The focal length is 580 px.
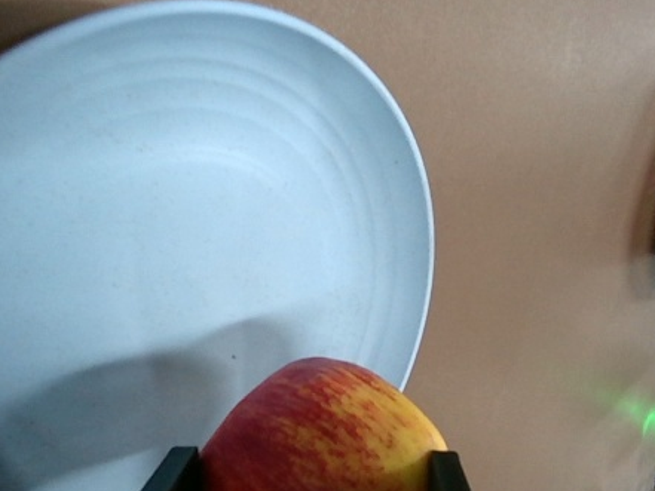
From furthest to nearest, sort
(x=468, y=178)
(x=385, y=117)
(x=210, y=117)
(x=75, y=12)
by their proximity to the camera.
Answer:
(x=468, y=178), (x=385, y=117), (x=210, y=117), (x=75, y=12)

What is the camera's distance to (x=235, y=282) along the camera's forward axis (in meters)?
0.192

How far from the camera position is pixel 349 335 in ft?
0.773

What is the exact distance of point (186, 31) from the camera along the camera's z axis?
0.141 meters

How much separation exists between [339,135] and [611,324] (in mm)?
454

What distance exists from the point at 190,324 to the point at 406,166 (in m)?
0.093

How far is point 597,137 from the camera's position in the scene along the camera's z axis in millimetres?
389

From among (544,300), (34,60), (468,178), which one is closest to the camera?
(34,60)

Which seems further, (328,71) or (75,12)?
(328,71)

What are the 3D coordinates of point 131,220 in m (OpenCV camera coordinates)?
(-0.053, -0.007, 0.160)

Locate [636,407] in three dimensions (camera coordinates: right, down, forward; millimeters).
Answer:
(418, 219, 746)

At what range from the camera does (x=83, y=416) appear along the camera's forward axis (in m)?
0.166

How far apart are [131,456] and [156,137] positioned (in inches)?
3.94

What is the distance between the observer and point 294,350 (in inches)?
8.68

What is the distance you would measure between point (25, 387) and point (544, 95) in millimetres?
288

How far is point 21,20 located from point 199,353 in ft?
0.348

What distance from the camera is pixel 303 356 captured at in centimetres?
22.4

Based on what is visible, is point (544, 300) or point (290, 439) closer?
point (290, 439)

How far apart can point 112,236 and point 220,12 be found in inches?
2.53

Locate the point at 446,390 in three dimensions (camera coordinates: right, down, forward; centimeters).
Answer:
(7.1, 8.7, 33.5)

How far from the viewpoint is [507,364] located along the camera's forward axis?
1.272ft

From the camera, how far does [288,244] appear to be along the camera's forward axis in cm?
20.4

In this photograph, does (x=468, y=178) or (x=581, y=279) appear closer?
(x=468, y=178)
